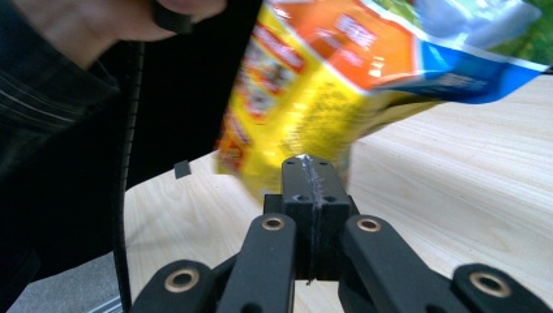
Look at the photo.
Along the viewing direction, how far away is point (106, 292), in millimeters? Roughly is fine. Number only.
1113
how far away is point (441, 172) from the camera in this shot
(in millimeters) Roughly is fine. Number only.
276
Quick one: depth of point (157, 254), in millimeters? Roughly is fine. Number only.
264
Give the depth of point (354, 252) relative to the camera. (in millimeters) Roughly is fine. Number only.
65
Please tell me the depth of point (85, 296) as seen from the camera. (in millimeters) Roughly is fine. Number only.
1120
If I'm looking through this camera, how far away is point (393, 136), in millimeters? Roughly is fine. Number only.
356
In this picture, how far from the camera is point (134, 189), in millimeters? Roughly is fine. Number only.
386
